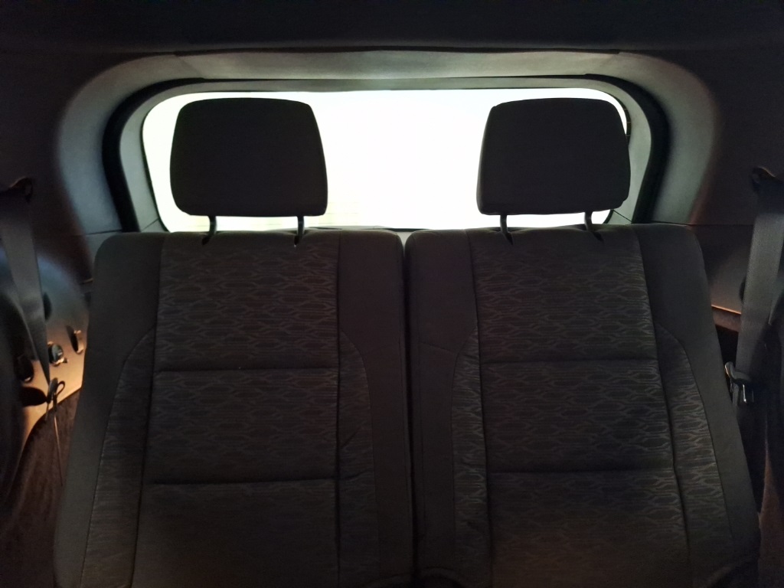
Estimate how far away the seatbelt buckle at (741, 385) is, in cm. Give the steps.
Edge pixels: (732, 362), (744, 403)
Physical size ~ 7.1 cm
Size in the image = sqrt((744 - 732)**2 + (403 - 362)**2) = 43 px
Focal length ~ 520 px
Distance from the camera = focal length * physical size / size in the image = 520 * 7.1 / 43 = 85.9 cm
